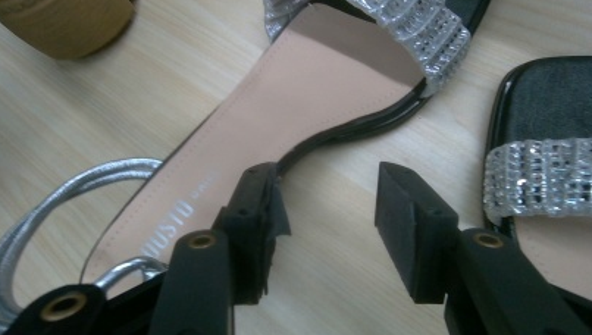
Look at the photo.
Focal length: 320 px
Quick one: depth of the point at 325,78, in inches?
6.8 in
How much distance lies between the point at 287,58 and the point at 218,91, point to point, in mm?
48 mm
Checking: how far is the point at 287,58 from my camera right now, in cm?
17.9 cm
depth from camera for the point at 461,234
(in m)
0.070 m
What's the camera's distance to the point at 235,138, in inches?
6.6 in
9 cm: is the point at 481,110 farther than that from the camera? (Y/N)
Y
